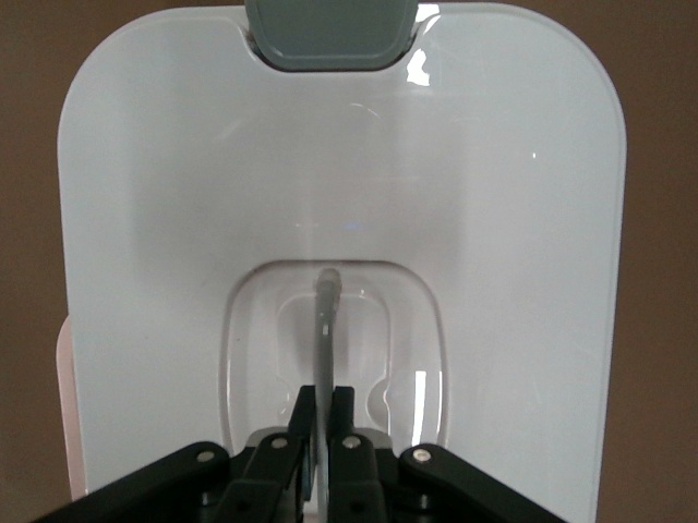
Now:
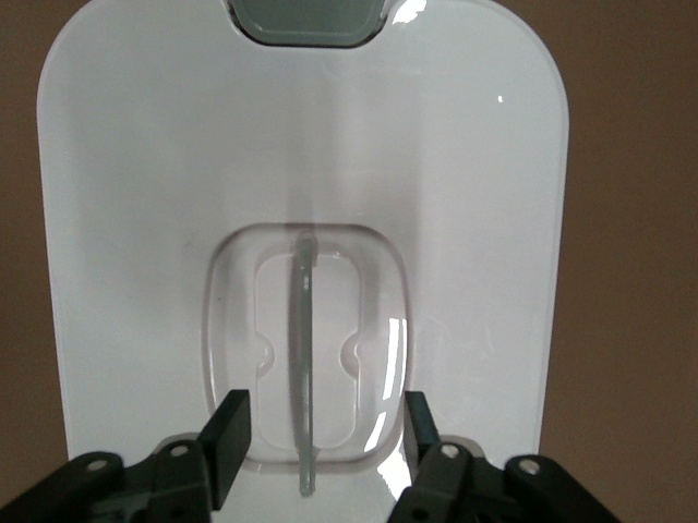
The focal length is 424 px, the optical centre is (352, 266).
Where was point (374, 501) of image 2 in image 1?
out of view
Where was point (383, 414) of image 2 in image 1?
out of view
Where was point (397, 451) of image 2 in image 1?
out of view
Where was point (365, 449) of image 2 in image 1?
out of view
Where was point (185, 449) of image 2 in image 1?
on the gripper
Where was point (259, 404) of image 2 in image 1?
out of view
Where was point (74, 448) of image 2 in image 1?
out of view
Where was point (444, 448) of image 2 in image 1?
on the gripper
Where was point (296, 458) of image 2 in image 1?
out of view
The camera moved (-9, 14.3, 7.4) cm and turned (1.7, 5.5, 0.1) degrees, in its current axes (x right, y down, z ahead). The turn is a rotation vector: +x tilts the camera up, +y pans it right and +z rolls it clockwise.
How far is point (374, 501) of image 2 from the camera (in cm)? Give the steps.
Match in image 1: out of view, so can't triangulate
Depth by eye ≈ 21.5 cm
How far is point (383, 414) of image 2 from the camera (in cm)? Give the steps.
Match in image 1: out of view, so can't triangulate
Depth by eye ≈ 20.8 cm
